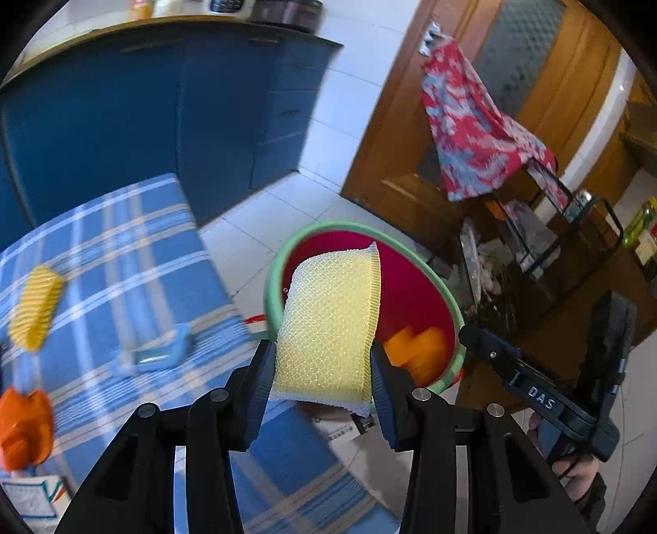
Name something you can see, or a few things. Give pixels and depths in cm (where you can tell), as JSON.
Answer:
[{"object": "table", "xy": [136, 255], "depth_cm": 20.0}, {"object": "orange wad", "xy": [25, 427]}, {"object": "yellow sponge", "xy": [329, 325], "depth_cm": 12.4}, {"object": "yellow ribbed brush", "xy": [35, 308]}]

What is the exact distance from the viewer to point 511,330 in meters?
0.662

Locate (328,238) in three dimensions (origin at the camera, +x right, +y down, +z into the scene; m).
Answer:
(0.007, -0.056, 0.336)

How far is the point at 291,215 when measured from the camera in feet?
3.715

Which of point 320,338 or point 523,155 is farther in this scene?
point 523,155

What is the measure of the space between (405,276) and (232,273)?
0.667m

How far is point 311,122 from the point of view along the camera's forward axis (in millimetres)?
1128

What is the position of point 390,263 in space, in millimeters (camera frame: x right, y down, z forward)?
(103, -26, 377)

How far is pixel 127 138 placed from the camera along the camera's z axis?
401 mm

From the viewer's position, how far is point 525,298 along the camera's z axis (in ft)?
2.171

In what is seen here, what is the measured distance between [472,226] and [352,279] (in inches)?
35.95

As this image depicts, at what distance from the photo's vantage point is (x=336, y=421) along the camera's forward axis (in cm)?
40.9

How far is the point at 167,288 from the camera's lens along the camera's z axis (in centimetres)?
19.3

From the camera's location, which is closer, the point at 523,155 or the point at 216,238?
the point at 523,155

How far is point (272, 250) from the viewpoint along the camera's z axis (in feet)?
3.215

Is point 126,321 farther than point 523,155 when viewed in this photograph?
No

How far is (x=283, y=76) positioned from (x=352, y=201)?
75.4cm

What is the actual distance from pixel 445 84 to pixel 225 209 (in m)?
1.032
